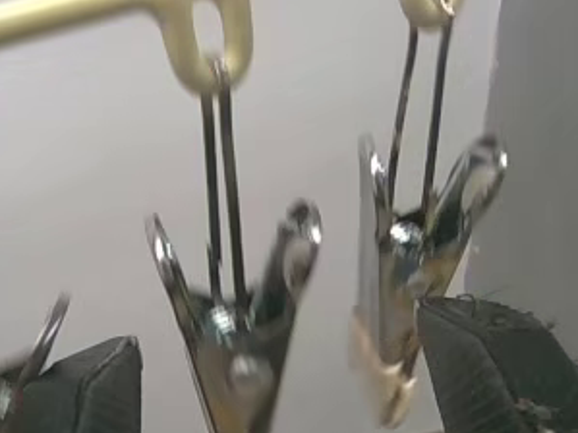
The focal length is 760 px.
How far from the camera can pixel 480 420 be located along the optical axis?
0.270ft

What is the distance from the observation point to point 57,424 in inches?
2.94

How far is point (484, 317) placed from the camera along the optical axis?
0.092m

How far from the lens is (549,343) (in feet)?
0.273
